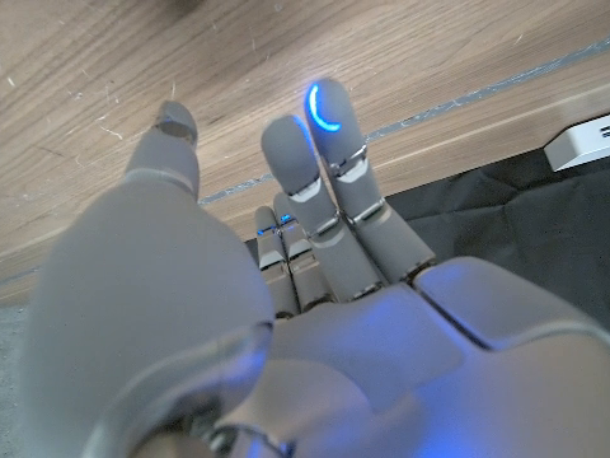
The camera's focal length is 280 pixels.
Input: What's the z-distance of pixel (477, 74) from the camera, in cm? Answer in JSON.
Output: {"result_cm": 28.7}
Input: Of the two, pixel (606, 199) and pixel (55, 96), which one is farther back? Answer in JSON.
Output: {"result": "pixel (606, 199)"}
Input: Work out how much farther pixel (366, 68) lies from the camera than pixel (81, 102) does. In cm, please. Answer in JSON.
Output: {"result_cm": 4.7}
